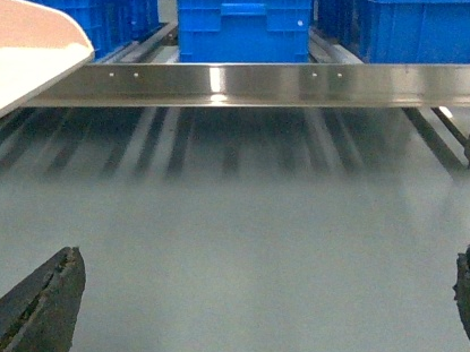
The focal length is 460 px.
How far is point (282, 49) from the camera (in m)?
1.10
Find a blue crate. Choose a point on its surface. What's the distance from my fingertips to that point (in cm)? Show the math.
Where the fingertips would meet: at (265, 271), depth ≈ 10.1 cm
Blue crate: at (231, 23), depth ≈ 107.3 cm
Forward = object depth − fingertip depth = 107.3 − 10.1 = 97.2 cm
Right of the fingertips ≈ 0.7 cm
Down from the fingertips ≈ -36.5 cm
Distance = √(forward² + right² + down²) = √(97.2² + 0.7² + (-36.5)²) = 103.8 cm
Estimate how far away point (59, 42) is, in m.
0.36
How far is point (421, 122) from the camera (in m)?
1.58
